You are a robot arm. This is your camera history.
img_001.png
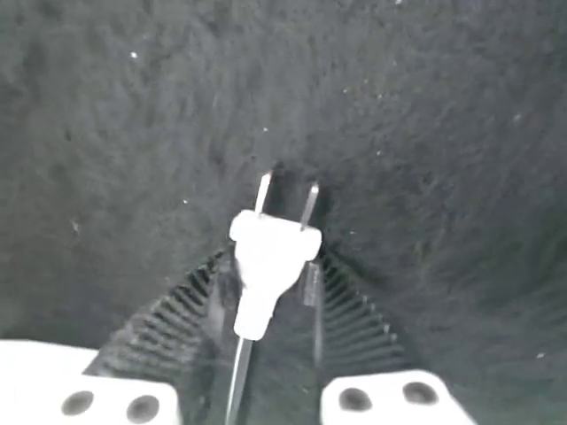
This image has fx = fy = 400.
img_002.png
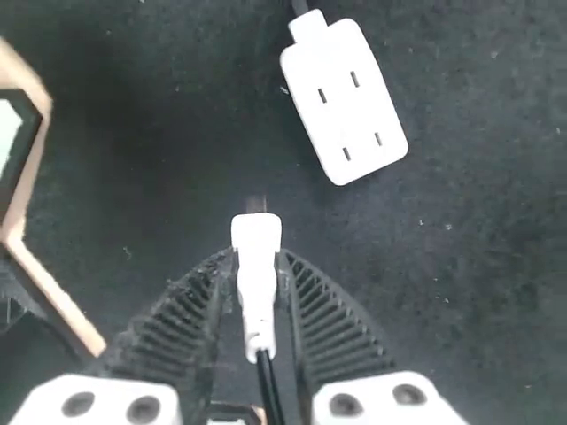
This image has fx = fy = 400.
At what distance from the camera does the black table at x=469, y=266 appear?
About 7.0 in
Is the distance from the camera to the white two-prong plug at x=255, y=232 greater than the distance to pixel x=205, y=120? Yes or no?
No
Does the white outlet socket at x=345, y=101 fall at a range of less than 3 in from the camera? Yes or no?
No
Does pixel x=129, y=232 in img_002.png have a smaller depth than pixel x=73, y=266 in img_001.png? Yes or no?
No
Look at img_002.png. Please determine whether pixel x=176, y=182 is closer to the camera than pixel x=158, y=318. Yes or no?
No
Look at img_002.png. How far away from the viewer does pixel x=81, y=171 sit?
About 6.5 in
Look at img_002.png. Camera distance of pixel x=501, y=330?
About 7.3 in
